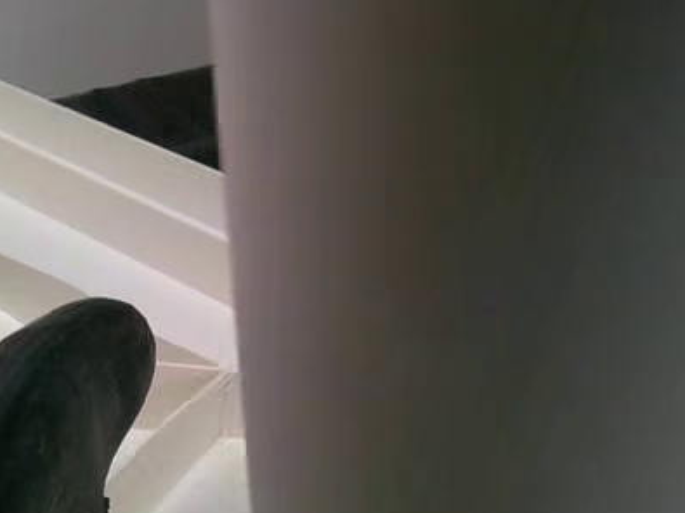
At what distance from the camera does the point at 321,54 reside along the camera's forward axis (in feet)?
0.151

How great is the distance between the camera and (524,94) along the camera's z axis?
0.044m

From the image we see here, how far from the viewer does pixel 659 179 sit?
0.150ft

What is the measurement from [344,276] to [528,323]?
1.3 centimetres

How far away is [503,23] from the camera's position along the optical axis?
42mm

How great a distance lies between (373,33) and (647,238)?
2.2cm

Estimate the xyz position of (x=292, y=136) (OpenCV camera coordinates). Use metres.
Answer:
(-0.004, -0.008, 0.049)

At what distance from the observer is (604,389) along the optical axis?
52 millimetres

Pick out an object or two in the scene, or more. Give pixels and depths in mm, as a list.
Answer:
- leg (519,262): 48 mm

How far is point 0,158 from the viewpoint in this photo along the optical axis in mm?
381

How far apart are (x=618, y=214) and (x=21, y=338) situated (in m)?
0.065

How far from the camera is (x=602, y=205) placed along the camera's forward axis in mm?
46

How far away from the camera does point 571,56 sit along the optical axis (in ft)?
0.140

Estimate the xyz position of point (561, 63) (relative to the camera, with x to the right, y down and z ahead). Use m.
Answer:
(0.013, -0.011, 0.043)
